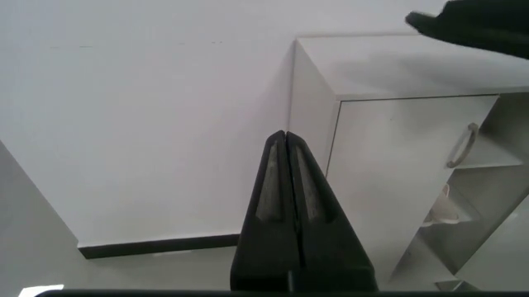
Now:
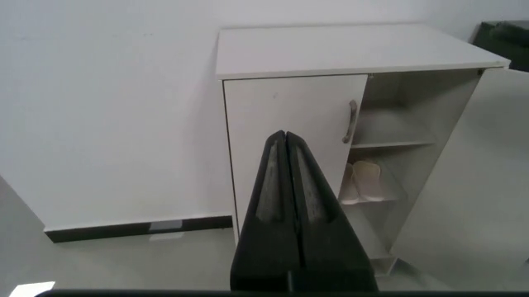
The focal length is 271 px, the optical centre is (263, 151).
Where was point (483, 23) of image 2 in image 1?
out of view
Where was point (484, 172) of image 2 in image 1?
out of view
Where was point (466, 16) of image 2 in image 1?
out of view
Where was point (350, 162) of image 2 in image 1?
hidden
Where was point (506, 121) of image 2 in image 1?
out of view
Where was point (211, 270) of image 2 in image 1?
hidden
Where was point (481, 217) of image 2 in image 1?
out of view
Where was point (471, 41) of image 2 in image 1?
out of view
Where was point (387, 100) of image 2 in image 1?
hidden
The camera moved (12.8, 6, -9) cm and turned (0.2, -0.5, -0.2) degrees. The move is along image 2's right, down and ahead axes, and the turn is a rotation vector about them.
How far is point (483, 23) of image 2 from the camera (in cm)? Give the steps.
Same point in image 1: out of view, so can't triangulate
Depth by eye ≈ 67.7 cm
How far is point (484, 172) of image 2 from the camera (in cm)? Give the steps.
Same point in image 1: out of view, so can't triangulate
Depth by eye ≈ 57.2 cm
